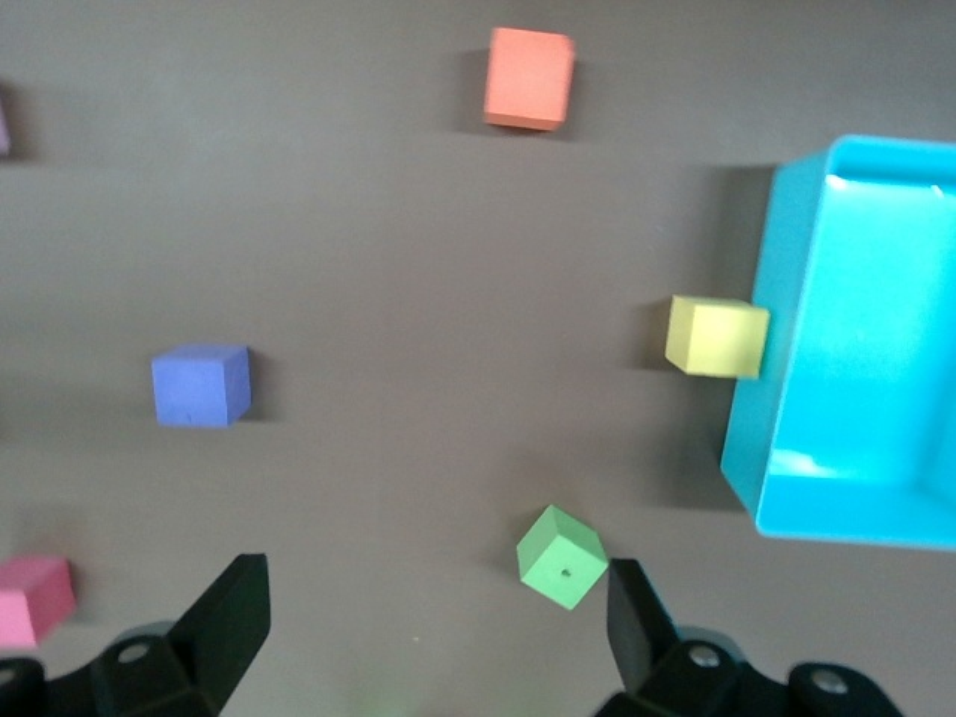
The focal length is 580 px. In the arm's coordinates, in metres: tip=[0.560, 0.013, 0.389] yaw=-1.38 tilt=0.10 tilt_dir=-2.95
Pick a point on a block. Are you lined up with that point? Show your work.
Block: pixel (529, 63)
Going straight down, the gripper lands at: (465, 335)
Gap right in the picture ≈ 0.053 m
Gap up in the picture ≈ 0.220 m
Picture right, in the arm's axes = (cos(yaw), sin(yaw)) = (cos(-1.38), sin(-1.38)) = (0.190, -0.982)
Picture up, in the arm's axes = (-sin(yaw), cos(yaw)) = (0.982, 0.190)
Move = gap right × picture right + gap up × picture up = 0.053 × (0.190, -0.982) + 0.220 × (0.982, 0.190) = (0.226, -0.010) m
New position = tip + move = (0.560, 0.013) + (0.226, -0.010) = (0.786, 0.003) m
Length of the move = √(0.226² + (-0.010)²) = 0.226 m
Lined up (within 0.02 m)? 0.226 ≥ 0.02, so no
